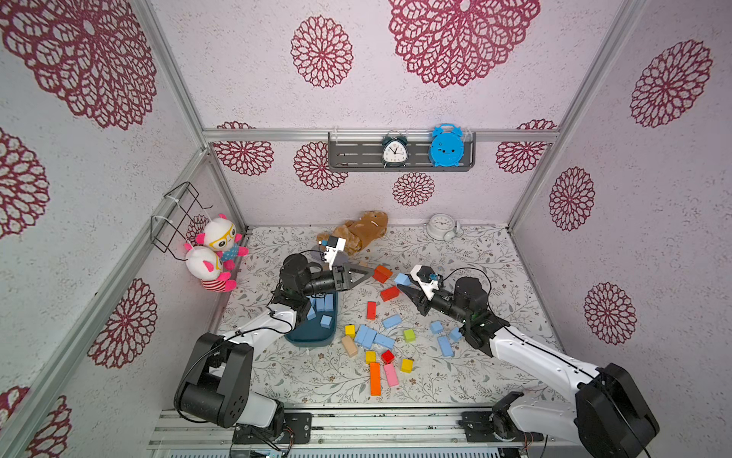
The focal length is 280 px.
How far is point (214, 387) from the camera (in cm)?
44.8
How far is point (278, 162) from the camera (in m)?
1.05
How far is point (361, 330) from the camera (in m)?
0.93
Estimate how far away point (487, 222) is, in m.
1.28
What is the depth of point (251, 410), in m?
0.56
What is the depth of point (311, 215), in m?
1.24
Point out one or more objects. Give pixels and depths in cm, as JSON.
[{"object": "white plush with glasses", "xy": [220, 234], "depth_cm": 94.8}, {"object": "white alarm clock", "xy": [442, 226], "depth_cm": 119.6}, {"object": "long pink block", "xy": [391, 374], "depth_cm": 84.5}, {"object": "red cube", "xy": [387, 357], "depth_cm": 86.7}, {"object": "tan wooden block", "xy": [348, 343], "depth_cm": 88.9}, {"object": "dark green alarm clock", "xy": [395, 155], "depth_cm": 91.8}]
